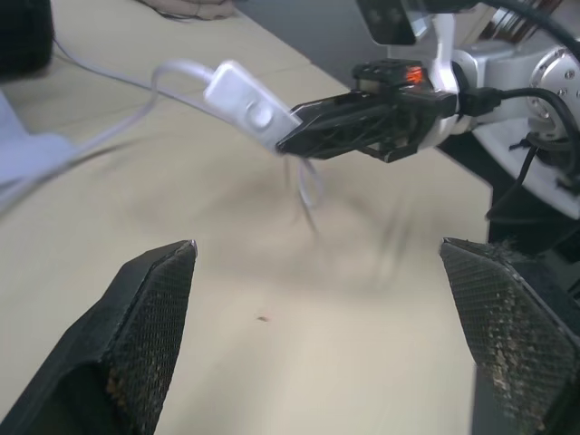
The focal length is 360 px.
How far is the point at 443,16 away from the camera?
205mm

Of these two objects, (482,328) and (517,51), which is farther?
(517,51)

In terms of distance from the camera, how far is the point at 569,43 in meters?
0.219

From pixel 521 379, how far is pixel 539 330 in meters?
0.012

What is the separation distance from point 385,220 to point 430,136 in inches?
6.74

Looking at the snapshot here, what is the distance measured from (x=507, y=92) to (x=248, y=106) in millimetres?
174

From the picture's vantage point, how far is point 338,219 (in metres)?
0.353

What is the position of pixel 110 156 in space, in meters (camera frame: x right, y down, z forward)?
(-0.142, -0.050, 0.281)

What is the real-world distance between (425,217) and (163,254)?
1.329 feet

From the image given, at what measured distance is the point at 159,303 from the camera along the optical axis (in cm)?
7.4

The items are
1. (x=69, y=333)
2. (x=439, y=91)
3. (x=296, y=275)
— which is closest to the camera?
(x=69, y=333)

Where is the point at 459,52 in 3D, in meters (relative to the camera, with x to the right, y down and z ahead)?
(0.115, -0.114, 0.241)

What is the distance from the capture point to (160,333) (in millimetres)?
75

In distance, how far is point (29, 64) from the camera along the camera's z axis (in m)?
0.305

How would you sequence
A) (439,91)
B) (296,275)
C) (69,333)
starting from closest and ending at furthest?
(69,333), (439,91), (296,275)

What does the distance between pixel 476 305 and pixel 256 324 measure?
17.1 centimetres

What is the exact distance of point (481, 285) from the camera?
0.081m

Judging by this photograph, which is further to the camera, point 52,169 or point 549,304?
point 52,169

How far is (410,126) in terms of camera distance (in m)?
0.227

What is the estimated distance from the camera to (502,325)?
0.073 meters

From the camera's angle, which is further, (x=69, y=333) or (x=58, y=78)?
(x=58, y=78)

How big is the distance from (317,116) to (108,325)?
0.170 m

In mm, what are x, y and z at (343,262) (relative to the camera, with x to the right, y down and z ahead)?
(47, 38, 316)
